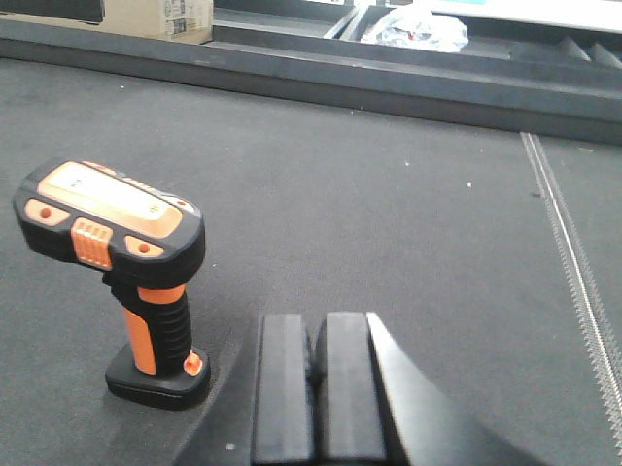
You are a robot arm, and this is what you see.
### Please report the distance between the lens and pixel <130, 27>. (in inches) Number only.
35.9

### Give an estimate of the distance between pixel <485, 402> and pixel <61, 257>. (in inches) Number only.
13.0

### what is distance of pixel <133, 435> to the camera
(in inches) Number only.
13.9

### Estimate depth: pixel <269, 302>. (in inches) Number only.
18.5

### How far is pixel <130, 27> to pixel <388, 231>, in inches? Number only.
26.1

### depth of pixel <388, 231>
(in inches) Number only.
22.6

